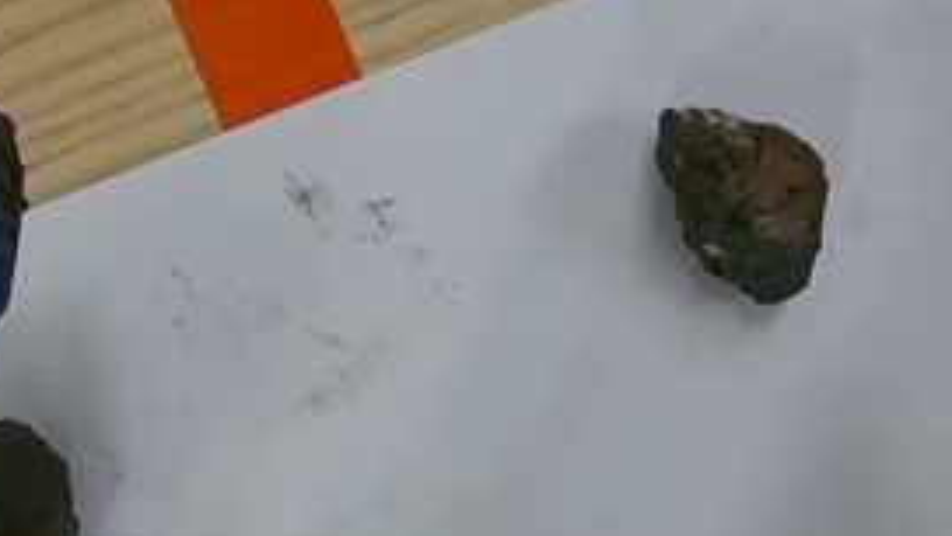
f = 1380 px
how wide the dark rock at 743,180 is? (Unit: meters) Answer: 0.018 meters.
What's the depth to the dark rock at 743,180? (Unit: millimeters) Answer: 168 millimeters.
